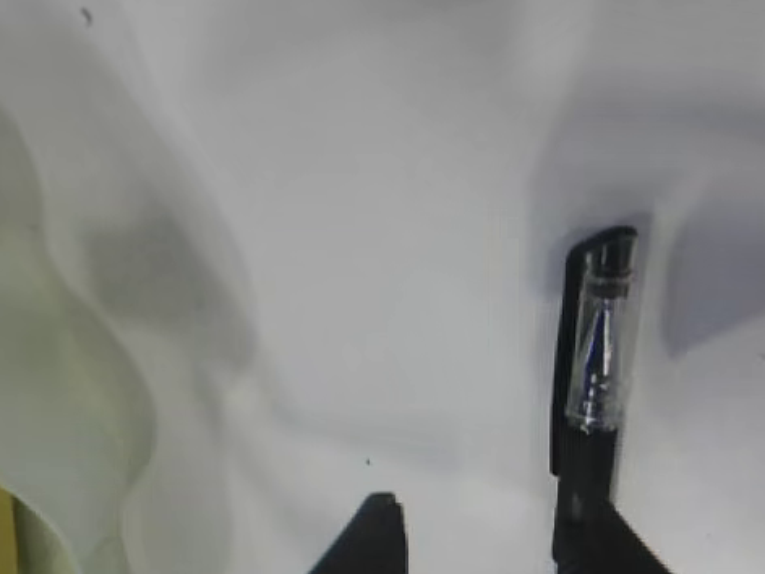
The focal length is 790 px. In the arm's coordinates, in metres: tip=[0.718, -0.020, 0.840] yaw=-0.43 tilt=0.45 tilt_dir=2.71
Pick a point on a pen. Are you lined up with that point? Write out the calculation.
Pen: pixel (592, 354)
Spot straight below the gripper: (556, 404)
Error right in the image ≈ 0.006 m
Error up in the image ≈ 0.011 m
Image right, in the arm's axes = (cos(yaw), sin(yaw)) = (cos(-0.43), sin(-0.43)) = (0.909, -0.417)
Image up, in the arm's axes = (-sin(yaw), cos(yaw)) = (0.417, 0.909)
Move = error right × image right + error up × image up = 0.006 × (0.909, -0.417) + 0.011 × (0.417, 0.909) = (0.010, 0.007) m
Target = tip + move = (0.718, -0.020) + (0.010, 0.007) = (0.728, -0.013) m
Length of the move = √(0.010² + 0.007²) = 0.012 m
Lined up (within 0.02 m)? 0.012 < 0.02, so yes
